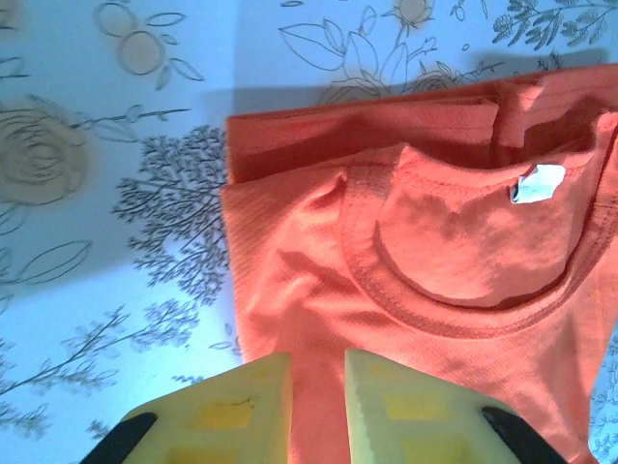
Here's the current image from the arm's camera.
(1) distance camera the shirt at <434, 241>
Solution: 14.8 centimeters
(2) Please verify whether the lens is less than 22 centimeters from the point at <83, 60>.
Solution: yes
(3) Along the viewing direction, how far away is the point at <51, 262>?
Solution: 11.1 centimeters
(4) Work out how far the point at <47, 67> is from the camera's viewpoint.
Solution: 10.2 centimeters
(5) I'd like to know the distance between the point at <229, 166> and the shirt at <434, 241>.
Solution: 8.3 centimeters
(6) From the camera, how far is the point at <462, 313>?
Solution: 16.1 centimeters
